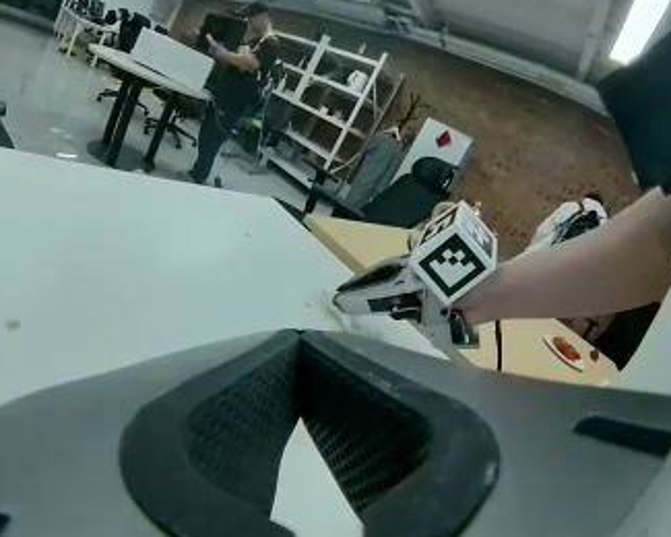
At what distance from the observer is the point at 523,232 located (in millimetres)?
3248

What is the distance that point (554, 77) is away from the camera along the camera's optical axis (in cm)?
249.6

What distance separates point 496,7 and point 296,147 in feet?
9.845

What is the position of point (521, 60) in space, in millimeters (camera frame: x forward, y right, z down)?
(2605, 2052, -2024)

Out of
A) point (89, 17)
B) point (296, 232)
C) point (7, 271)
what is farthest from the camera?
point (89, 17)

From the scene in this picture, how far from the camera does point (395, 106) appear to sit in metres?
3.656

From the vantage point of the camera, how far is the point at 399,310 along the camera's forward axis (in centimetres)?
38.8

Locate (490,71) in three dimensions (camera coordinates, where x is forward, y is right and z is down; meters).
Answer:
(3.074, 1.933, -2.206)

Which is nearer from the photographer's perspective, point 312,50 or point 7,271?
point 7,271

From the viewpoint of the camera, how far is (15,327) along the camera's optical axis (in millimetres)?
164

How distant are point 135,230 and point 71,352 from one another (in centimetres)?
19.0

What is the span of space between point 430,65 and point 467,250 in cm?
409.6

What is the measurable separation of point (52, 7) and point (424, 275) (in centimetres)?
694.1

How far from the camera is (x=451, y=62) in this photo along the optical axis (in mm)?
3250

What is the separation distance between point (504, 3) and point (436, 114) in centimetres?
149.8

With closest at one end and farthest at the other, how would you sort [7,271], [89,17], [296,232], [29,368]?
[29,368] < [7,271] < [296,232] < [89,17]

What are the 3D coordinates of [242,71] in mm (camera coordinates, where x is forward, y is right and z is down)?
(1806, -634, -1353)

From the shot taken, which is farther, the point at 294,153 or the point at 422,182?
the point at 294,153

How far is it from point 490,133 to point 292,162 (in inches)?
100.31

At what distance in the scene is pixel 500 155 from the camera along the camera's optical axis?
3.223 metres

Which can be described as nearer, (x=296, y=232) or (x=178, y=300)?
(x=178, y=300)

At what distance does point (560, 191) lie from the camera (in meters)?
2.996

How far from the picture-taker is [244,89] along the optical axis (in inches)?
74.48
